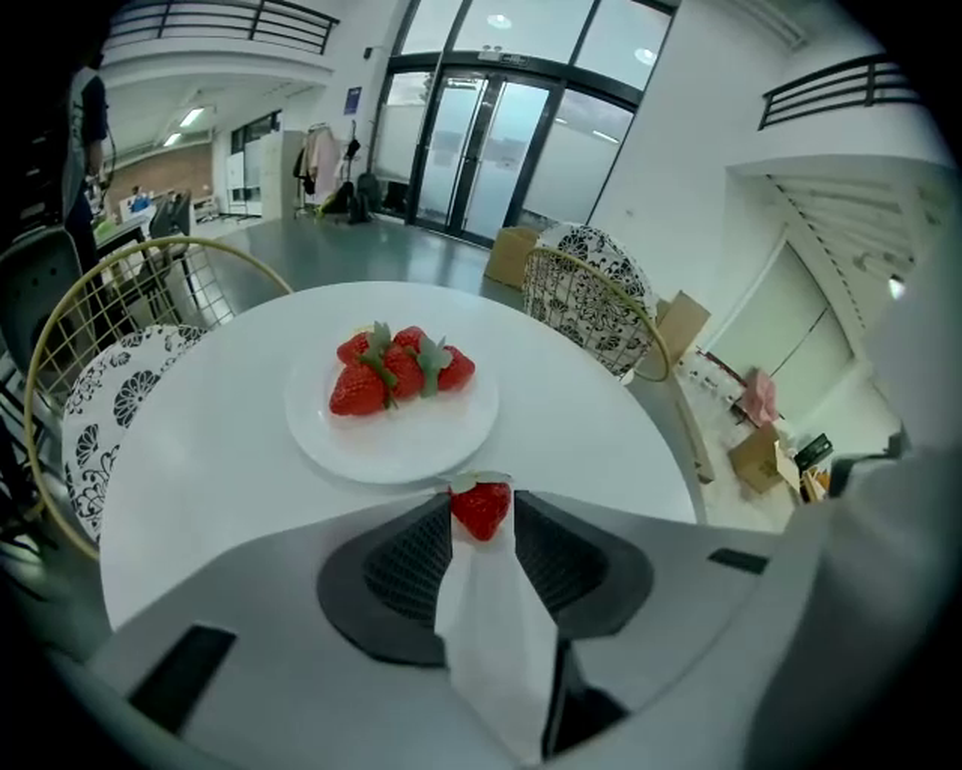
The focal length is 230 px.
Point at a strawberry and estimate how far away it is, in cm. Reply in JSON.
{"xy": [399, 361], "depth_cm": 14.1}
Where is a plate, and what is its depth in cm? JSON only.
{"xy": [418, 439], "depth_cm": 13.1}
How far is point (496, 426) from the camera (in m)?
0.166
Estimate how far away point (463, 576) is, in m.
0.092
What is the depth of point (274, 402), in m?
0.125
